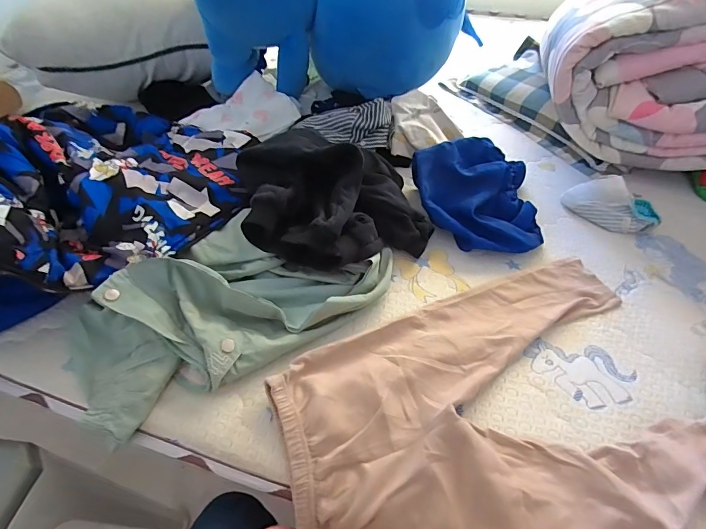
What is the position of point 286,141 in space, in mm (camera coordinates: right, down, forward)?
(-110, -202, 662)

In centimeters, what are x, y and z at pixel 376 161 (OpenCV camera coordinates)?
(4.5, -19.8, 77.2)

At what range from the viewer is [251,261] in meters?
0.614

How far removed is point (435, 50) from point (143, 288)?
29.98 inches

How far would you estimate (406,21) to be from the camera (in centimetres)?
80.3

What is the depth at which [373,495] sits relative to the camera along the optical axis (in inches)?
16.66

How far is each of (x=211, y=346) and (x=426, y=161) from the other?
1.570 ft

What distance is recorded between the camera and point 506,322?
1.861 feet

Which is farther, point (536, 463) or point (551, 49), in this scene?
point (551, 49)

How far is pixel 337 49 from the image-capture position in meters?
0.866

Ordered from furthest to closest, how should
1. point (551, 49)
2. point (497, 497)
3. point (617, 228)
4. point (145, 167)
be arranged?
point (551, 49)
point (617, 228)
point (145, 167)
point (497, 497)

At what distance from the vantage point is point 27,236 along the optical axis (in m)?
0.502

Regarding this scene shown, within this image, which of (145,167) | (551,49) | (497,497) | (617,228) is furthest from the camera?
(551,49)

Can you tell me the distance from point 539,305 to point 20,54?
1.164 metres

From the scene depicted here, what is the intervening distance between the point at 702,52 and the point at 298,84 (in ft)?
2.603

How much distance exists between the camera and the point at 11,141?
0.596 meters

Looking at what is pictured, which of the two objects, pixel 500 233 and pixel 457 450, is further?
pixel 500 233

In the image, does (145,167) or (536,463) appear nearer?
(536,463)

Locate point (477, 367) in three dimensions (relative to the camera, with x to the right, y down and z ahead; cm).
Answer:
(16.1, 13.2, 51.9)

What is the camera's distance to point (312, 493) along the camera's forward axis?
1.388 feet

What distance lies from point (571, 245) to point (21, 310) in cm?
88.1

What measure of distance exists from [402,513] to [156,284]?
422 millimetres

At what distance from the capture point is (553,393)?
1.663ft
